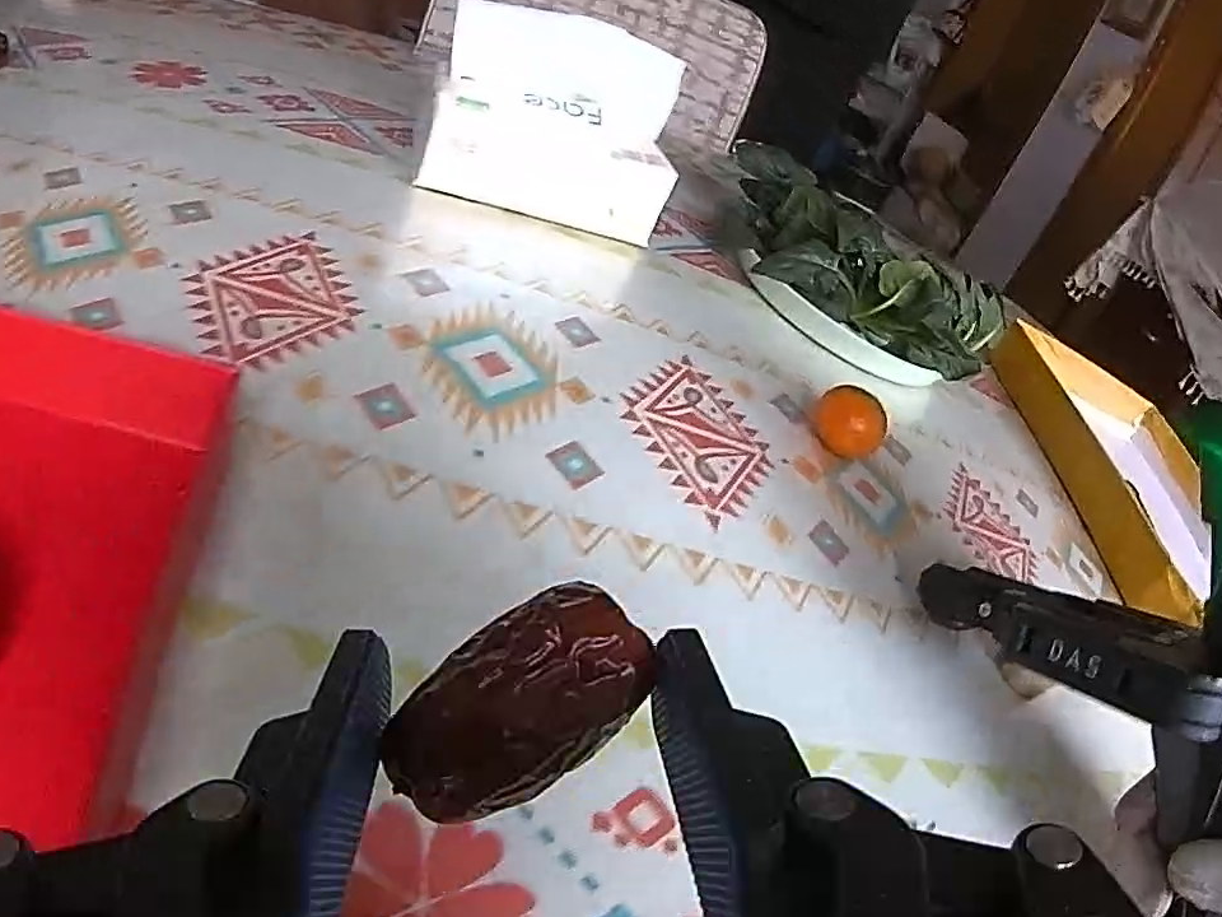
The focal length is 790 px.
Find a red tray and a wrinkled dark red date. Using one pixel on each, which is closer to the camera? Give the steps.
Red tray: at (55, 403), depth ≈ 21.0 cm
Wrinkled dark red date: at (517, 699), depth ≈ 10.4 cm
Depths: 10.4 < 21.0
Closer to the camera: wrinkled dark red date
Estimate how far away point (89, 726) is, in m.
0.153
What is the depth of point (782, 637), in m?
0.256
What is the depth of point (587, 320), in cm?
36.4
